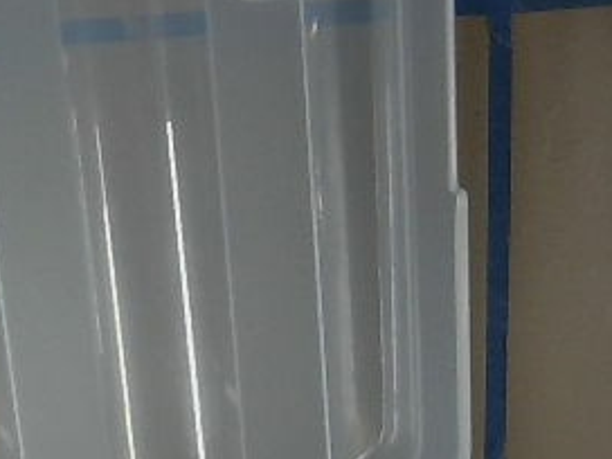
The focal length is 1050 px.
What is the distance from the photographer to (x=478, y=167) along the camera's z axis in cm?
47.4

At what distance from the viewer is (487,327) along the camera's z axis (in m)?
0.486

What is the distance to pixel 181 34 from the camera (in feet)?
1.388

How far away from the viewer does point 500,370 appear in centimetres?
49.0

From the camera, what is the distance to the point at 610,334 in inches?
19.46

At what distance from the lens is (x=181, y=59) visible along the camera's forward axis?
0.424m

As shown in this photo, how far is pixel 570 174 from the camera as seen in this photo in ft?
1.574

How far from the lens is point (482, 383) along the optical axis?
49.0cm

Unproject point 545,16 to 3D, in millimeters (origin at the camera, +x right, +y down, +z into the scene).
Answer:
(98, -88, 468)

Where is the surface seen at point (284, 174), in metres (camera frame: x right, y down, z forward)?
(-0.009, -0.022, 0.419)

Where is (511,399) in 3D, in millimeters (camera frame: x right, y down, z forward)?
(94, 78, 493)

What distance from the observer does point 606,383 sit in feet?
1.633
